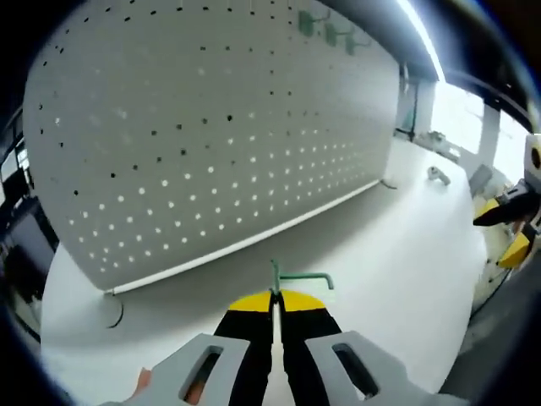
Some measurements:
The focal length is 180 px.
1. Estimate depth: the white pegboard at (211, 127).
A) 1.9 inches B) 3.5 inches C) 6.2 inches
C
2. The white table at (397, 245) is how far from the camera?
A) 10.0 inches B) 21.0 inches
A
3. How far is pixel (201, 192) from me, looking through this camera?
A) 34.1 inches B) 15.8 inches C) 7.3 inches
C
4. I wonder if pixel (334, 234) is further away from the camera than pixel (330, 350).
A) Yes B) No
A
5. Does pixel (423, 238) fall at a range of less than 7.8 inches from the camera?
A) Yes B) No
B
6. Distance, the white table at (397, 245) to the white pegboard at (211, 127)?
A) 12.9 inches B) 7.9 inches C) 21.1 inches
A
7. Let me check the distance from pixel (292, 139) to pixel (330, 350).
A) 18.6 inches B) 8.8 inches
B
